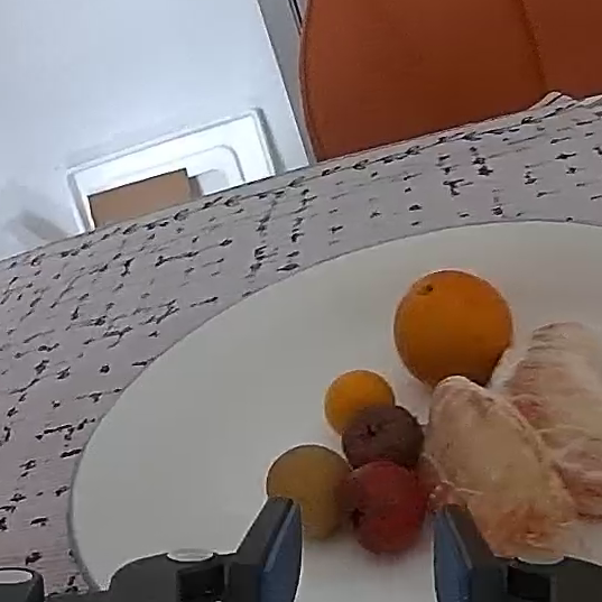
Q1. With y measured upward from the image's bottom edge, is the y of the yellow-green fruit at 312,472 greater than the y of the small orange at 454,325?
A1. No

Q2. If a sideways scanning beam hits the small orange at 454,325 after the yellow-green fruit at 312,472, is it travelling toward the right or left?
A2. Right

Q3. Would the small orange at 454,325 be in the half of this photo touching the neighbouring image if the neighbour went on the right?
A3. Yes

